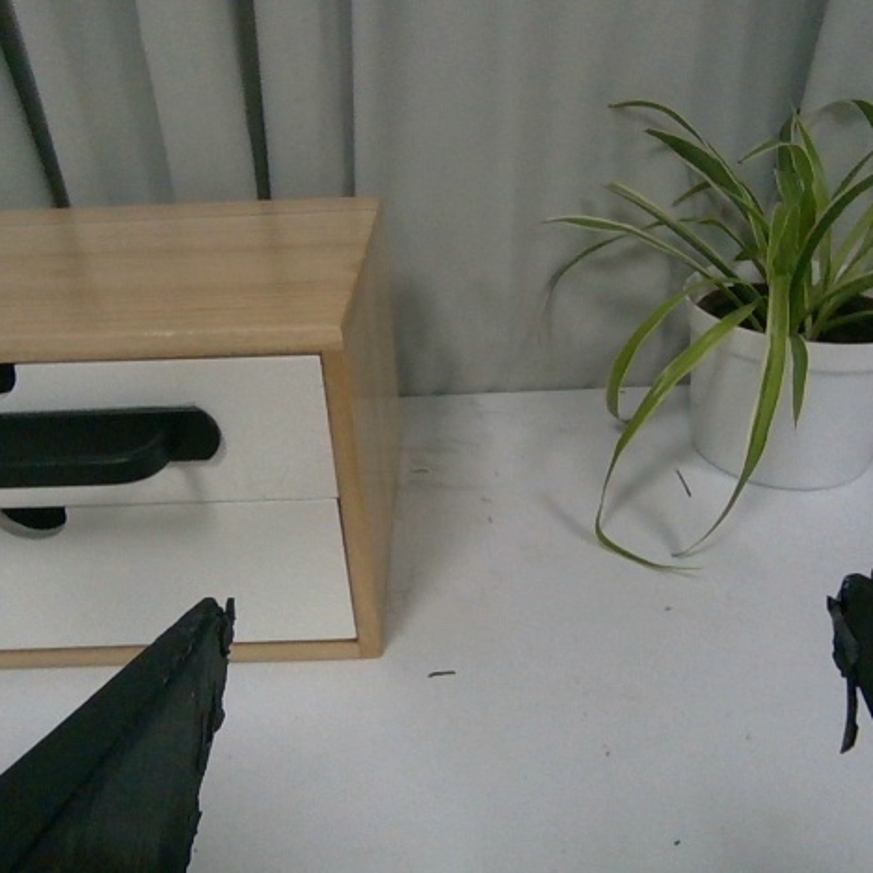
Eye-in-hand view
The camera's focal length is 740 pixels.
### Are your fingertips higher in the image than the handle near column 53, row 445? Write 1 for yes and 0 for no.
0

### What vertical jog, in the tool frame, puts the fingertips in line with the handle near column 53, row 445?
0.102 metres down

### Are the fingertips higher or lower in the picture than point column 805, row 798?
higher

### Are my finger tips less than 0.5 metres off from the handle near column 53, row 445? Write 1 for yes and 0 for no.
1

